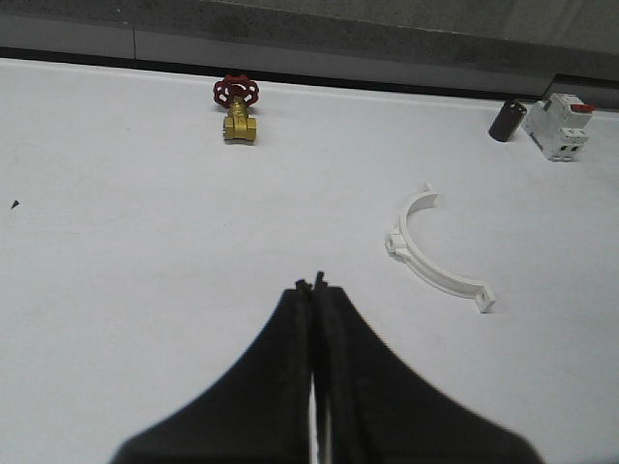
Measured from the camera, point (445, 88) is 688 mm away.
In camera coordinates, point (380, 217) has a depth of 488 mm.
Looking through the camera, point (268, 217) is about 457 mm away.
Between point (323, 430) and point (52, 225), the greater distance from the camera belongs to point (52, 225).
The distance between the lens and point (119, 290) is 369 mm.
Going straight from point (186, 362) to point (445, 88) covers 532 mm.
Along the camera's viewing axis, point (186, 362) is 339 mm out.
